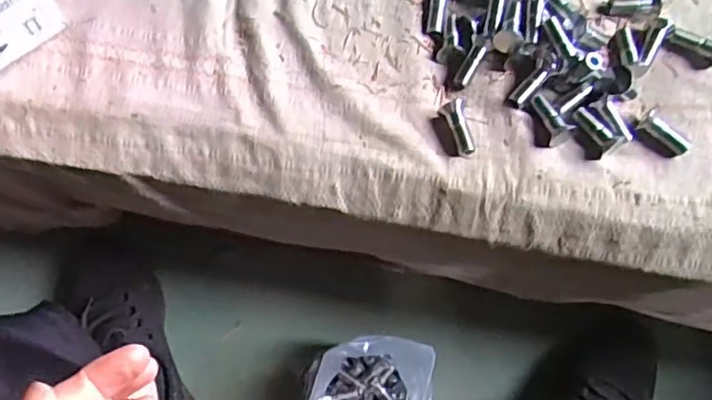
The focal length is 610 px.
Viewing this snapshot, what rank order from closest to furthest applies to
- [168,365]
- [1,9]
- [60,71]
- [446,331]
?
[1,9]
[60,71]
[168,365]
[446,331]

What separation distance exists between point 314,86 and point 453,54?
0.325 feet

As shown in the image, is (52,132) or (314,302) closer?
(52,132)

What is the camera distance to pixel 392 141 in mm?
401

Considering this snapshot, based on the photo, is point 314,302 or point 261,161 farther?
point 314,302

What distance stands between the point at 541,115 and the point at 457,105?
0.184 feet

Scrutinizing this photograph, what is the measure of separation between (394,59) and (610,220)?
0.591ft

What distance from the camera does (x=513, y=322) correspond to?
64.6 centimetres

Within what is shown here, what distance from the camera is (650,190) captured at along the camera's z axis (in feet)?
1.313

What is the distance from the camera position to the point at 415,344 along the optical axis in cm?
47.8

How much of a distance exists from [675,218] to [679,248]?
0.023 meters

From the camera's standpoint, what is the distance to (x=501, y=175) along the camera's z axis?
0.399 m

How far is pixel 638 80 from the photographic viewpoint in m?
0.429

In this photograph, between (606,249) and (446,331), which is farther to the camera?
(446,331)

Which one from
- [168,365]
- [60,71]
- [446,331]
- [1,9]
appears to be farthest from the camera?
[446,331]

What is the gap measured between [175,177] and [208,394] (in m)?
0.332

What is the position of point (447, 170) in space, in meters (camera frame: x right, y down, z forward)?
(0.060, -0.019, 0.396)

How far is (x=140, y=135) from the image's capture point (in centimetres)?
40.1

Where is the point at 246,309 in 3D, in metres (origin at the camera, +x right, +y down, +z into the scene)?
(-0.121, 0.122, 0.678)

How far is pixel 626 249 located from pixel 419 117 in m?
0.165

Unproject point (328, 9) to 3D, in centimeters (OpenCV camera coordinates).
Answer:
(-2.0, -13.6, 43.5)

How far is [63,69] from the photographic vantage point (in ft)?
1.353

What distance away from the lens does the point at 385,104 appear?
1.348 ft
